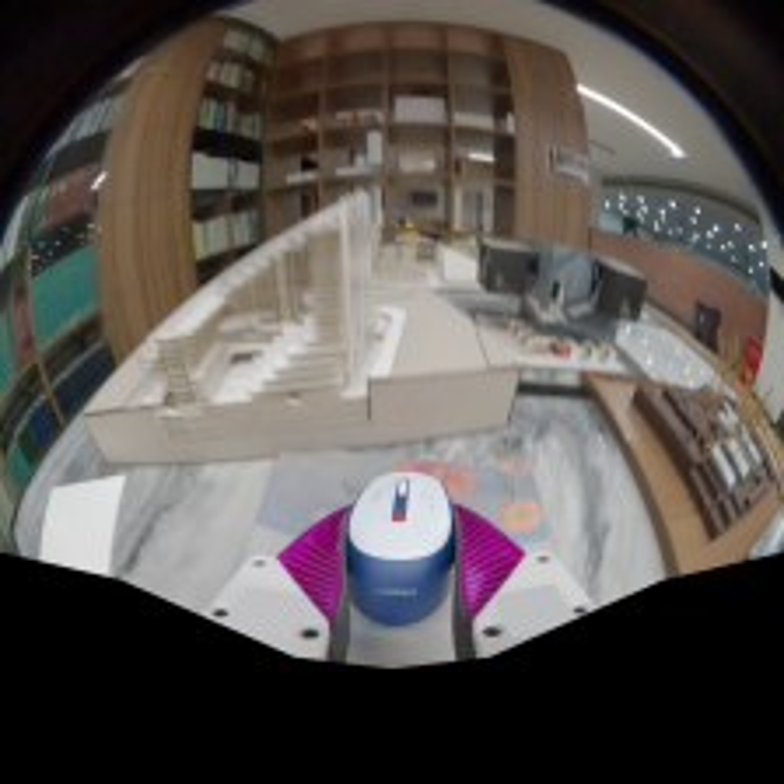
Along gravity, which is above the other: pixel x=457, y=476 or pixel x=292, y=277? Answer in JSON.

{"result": "pixel x=292, y=277"}

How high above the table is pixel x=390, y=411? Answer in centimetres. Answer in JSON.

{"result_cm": 4.5}

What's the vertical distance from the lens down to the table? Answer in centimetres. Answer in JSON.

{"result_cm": 23.4}

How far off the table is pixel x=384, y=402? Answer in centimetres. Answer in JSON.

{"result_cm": 5.7}

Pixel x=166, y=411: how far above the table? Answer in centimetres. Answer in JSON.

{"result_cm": 7.1}

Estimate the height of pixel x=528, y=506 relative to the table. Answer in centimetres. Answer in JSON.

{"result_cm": 0.0}

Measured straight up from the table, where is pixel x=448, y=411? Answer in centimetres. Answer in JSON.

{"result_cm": 3.7}

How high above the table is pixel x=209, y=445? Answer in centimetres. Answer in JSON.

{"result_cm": 2.4}

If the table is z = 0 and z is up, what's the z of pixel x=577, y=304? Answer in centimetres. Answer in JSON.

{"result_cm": 10.7}

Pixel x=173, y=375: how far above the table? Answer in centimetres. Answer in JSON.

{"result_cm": 11.3}

